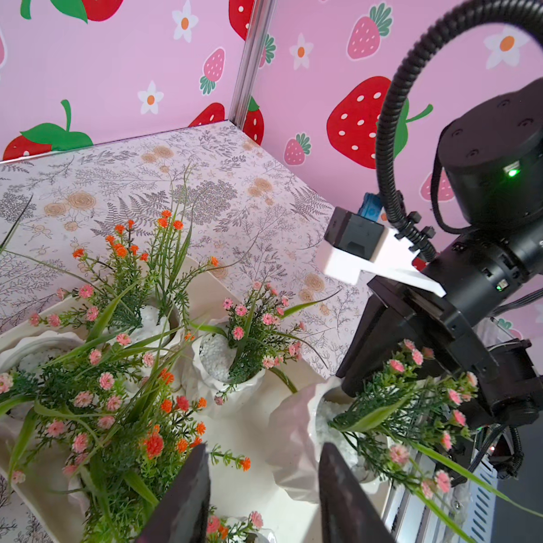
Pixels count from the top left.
To line up with the pot near (27,351), the gripper must shift left.
For the fingertips to be even with the pot near (27,351), the arm must advance 152 mm.
